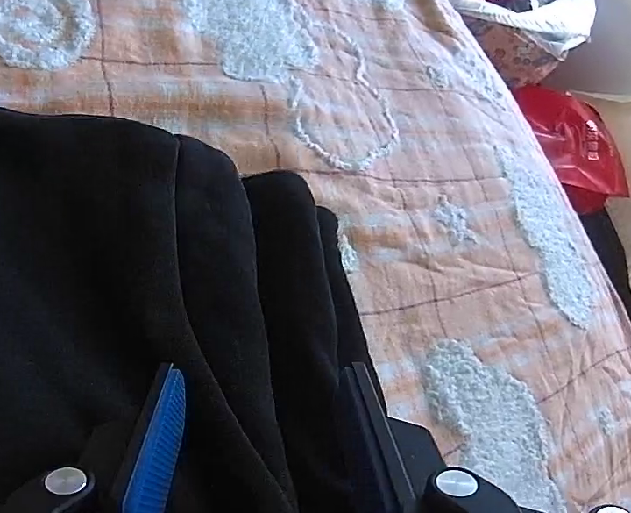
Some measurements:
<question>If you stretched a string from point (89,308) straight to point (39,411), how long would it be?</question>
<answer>About 0.032 meters.</answer>
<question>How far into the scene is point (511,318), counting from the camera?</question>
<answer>About 0.310 meters.</answer>
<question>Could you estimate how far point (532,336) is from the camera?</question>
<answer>About 0.314 meters.</answer>
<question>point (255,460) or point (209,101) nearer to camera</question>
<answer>Point (255,460).</answer>
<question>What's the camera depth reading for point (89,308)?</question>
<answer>About 0.132 meters.</answer>
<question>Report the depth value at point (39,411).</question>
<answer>About 0.109 meters.</answer>
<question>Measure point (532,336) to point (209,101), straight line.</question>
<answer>About 0.232 meters.</answer>
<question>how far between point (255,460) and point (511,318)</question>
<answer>About 0.227 meters.</answer>
